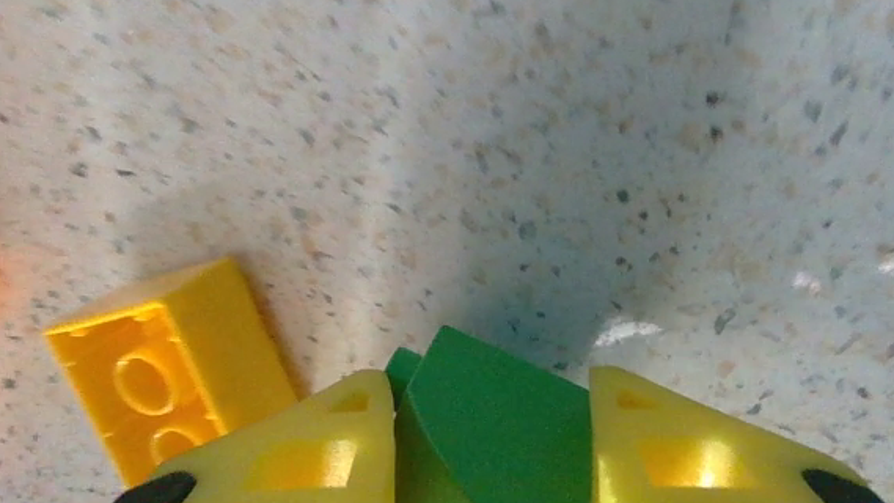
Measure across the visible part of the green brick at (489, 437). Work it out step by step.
True span ≈ 2.3 cm
Endpoints: (396, 437), (591, 437)
Span in pixels = 591 − 396 = 195 px
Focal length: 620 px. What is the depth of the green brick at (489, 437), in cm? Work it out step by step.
Distance from the camera = focal length × true span / span in pixels = 620 × 2.3 / 195 = 7.3 cm
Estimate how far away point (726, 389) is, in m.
0.108
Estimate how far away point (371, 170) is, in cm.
11.4
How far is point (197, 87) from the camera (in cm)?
11.8
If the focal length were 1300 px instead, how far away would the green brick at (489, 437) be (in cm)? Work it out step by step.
Distance from the camera = focal length × true span / span in pixels = 1300 × 2.3 / 195 = 15.3 cm
